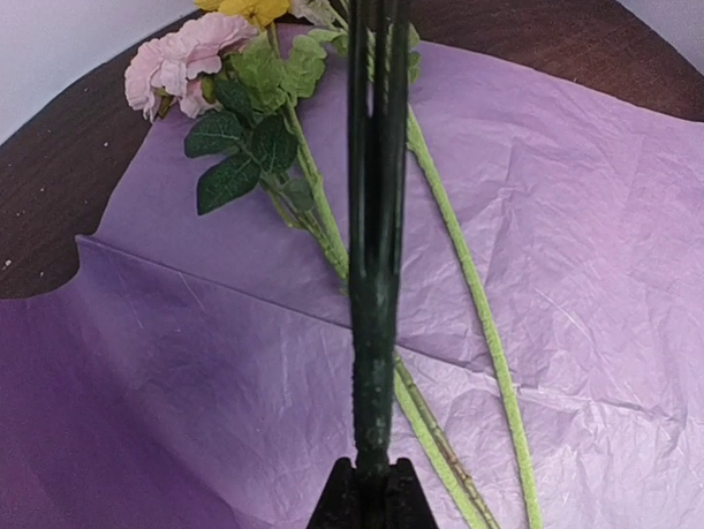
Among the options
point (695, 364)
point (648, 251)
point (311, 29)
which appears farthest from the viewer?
point (311, 29)

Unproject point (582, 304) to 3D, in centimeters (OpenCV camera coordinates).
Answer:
(14.2, 2.4, 20.9)

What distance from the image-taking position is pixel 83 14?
28.7 cm

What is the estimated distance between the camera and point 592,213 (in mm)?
232

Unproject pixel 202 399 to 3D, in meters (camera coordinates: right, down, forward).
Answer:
(-0.088, 0.077, 0.205)

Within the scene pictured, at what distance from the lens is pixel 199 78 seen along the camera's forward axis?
0.228m

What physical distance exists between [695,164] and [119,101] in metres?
0.530

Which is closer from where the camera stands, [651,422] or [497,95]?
[651,422]

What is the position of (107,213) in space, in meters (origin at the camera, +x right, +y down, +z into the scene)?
(-0.187, -0.040, 0.256)

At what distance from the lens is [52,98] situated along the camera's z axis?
0.331 metres

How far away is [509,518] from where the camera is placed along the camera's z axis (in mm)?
172

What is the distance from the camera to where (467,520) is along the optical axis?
0.559 feet

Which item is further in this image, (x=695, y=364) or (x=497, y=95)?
(x=497, y=95)

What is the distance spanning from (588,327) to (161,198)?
0.982 ft

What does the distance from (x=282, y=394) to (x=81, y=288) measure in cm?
16.7

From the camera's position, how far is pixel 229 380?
0.680 ft

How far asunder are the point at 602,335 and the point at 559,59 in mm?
261

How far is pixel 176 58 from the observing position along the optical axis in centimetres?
21.9

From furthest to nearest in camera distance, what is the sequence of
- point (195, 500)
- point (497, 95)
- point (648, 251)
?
point (497, 95)
point (648, 251)
point (195, 500)

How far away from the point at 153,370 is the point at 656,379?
1.039 ft

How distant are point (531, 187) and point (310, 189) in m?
0.149

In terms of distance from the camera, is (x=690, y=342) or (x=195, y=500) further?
(x=690, y=342)

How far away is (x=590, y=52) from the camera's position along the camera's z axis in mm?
303
